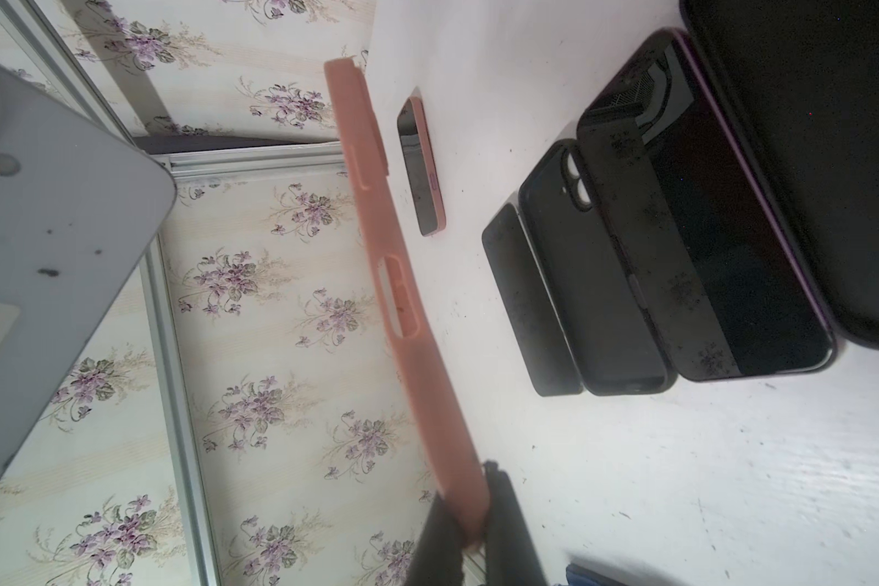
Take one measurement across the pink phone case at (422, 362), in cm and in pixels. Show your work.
Physical span ≈ 13.9 cm
Opposite edges: (331, 60), (476, 541)
Span in pixels = sqrt((476 - 331)^2 + (541 - 60)^2) = 502 px
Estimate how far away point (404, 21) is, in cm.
43.4
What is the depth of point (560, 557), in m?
0.36
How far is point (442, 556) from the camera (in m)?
0.07
